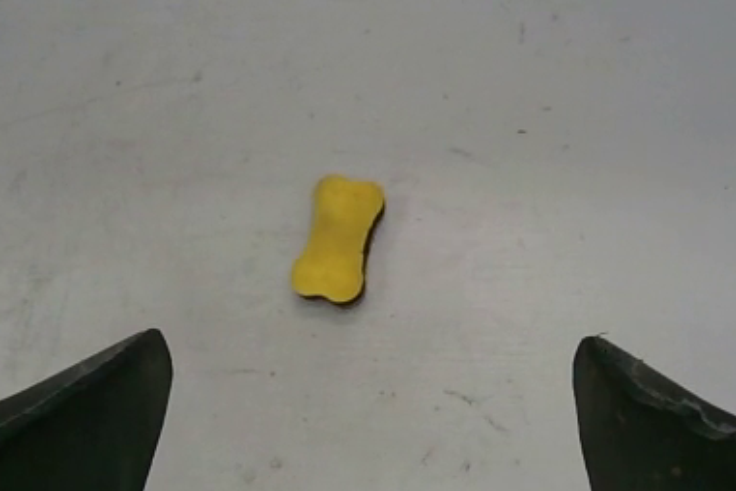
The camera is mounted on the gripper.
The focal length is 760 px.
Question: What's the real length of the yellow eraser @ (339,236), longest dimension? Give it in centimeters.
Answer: 7.0 centimeters.

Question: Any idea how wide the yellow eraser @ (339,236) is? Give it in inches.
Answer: 1.3 inches.

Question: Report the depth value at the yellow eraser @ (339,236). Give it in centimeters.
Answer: 41.8 centimeters.

